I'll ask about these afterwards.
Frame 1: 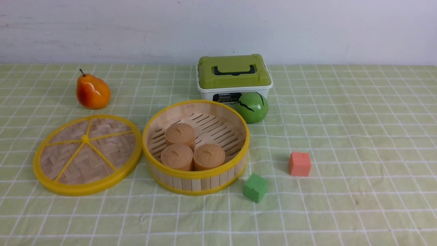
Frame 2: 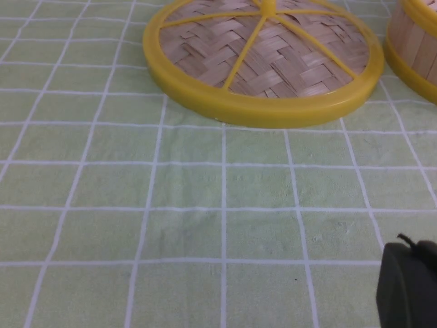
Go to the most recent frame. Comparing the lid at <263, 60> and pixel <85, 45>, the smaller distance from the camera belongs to the lid at <263, 60>.
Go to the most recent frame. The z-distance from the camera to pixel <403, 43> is 0.359 metres.
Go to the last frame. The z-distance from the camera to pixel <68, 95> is 0.340 metres.
